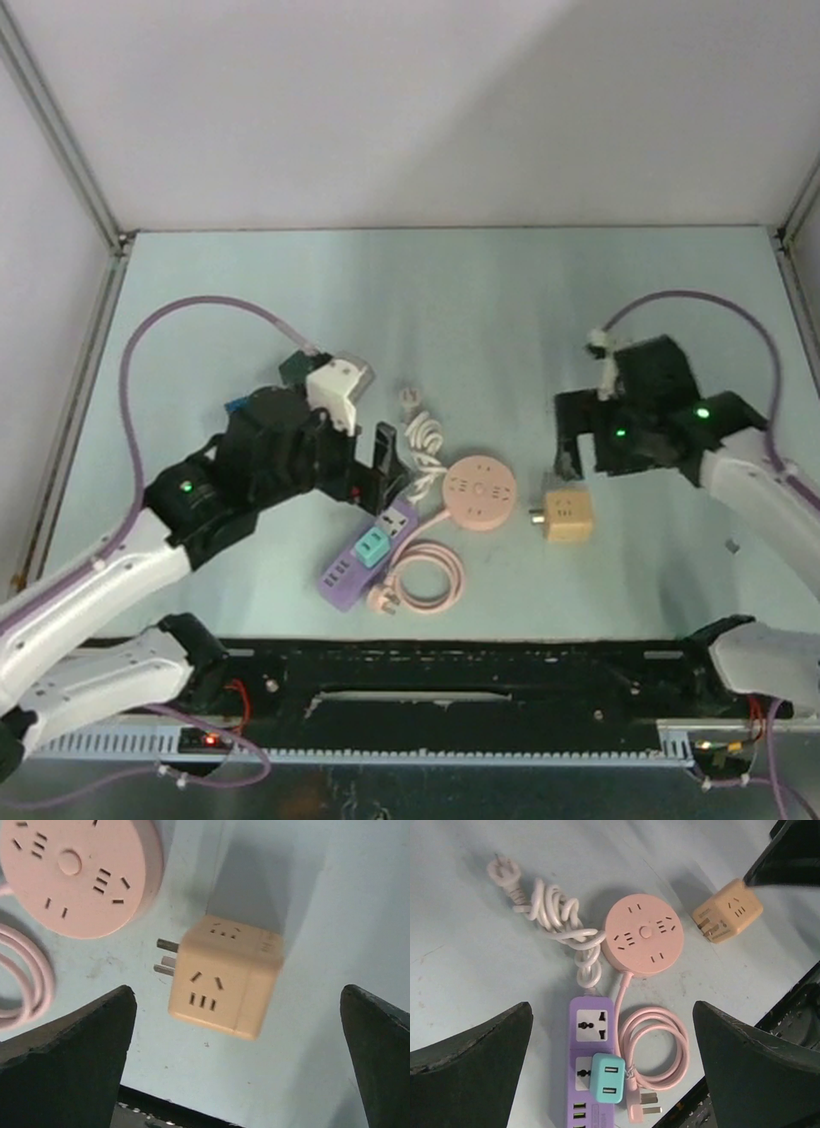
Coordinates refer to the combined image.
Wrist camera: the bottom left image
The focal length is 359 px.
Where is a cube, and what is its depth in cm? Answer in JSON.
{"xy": [224, 976], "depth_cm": 19.9}
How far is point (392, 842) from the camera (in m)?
0.21
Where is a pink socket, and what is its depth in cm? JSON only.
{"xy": [79, 866], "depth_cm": 22.1}
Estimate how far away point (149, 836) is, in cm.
22.2
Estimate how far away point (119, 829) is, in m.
0.21
